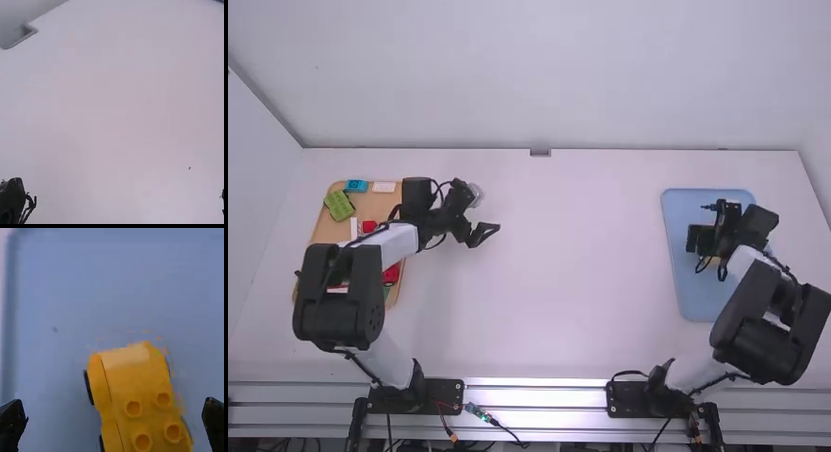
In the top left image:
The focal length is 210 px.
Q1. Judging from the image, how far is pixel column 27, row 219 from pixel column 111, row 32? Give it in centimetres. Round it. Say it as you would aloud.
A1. thirty centimetres

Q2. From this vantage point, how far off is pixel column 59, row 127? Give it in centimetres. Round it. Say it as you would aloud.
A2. twenty-four centimetres

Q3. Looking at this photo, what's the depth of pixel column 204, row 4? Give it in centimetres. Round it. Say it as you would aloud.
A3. forty-two centimetres

